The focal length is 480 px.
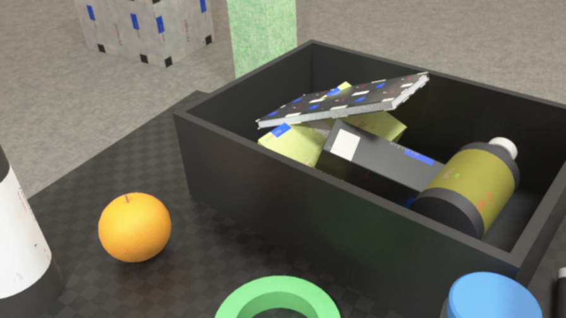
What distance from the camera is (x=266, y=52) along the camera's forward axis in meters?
2.27

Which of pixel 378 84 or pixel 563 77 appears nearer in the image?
pixel 378 84

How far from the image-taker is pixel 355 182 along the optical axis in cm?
52.4

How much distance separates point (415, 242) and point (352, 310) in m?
0.11

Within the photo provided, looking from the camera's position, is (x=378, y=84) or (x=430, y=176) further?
(x=378, y=84)

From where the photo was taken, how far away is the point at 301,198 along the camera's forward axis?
46.8 cm

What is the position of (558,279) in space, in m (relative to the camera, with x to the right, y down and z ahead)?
(0.264, 0.116, 0.464)

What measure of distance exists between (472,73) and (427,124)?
2.10 meters

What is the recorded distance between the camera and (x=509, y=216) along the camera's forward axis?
1.808 feet

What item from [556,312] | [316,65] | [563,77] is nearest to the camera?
[556,312]

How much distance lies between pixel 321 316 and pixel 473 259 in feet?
0.47

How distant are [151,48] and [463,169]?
2.57 m

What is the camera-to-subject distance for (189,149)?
56.3 cm

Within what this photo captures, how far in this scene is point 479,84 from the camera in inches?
22.28

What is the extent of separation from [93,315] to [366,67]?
17.51 inches

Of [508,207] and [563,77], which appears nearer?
[508,207]

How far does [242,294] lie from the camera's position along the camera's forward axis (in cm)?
45.5

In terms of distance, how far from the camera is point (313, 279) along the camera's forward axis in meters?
0.50

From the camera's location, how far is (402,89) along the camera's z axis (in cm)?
51.9

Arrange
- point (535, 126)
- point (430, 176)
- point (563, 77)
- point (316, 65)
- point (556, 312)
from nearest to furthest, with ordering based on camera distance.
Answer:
point (556, 312)
point (430, 176)
point (535, 126)
point (316, 65)
point (563, 77)

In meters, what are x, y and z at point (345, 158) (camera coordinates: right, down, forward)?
(0.065, -0.001, 0.500)

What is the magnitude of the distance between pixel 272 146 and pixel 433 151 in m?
0.24

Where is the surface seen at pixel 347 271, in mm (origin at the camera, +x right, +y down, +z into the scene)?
(64, 111, 476)
